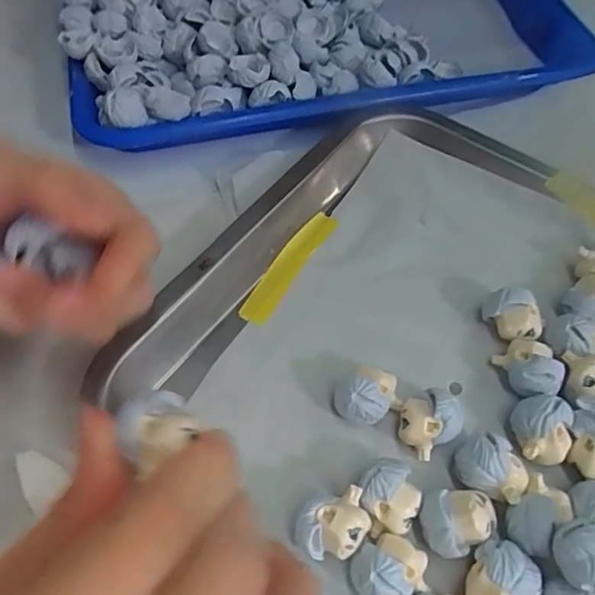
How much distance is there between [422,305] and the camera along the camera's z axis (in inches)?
11.23

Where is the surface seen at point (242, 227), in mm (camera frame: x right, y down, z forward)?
(-28, -36, 284)

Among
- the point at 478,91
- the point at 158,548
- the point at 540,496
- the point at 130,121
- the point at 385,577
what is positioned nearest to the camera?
the point at 158,548

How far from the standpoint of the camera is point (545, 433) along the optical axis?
0.229 metres

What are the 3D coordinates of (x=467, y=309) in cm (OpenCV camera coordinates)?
(8.6, 0.6, 28.2)

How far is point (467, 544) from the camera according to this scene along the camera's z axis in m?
0.210

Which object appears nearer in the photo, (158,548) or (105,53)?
(158,548)

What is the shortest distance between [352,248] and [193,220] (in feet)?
0.333

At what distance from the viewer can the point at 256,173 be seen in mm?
313

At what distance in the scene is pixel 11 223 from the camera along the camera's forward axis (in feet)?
0.665

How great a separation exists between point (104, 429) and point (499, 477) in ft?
0.498

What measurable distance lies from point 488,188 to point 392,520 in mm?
197

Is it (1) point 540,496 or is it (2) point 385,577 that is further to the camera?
(1) point 540,496

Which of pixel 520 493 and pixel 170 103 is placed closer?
pixel 520 493

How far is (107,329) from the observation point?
0.657 feet

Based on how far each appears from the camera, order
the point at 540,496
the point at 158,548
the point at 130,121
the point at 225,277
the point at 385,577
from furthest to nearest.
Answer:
the point at 130,121, the point at 225,277, the point at 540,496, the point at 385,577, the point at 158,548

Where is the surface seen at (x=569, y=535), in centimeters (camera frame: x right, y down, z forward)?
(9.5, 8.3, 19.4)

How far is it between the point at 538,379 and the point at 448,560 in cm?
8.5

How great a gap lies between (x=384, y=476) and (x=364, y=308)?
94mm

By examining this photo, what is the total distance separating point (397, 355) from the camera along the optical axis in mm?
268

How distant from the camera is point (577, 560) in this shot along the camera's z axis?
18.9cm

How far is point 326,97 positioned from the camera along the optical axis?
0.334 metres

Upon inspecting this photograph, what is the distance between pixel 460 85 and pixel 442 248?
0.386ft
